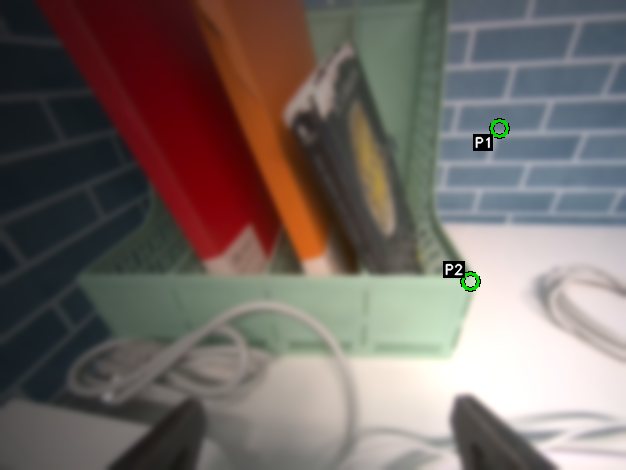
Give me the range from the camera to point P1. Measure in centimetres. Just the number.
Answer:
37.0
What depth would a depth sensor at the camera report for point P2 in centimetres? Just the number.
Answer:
18.5
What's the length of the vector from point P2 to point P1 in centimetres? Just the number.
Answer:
30.0
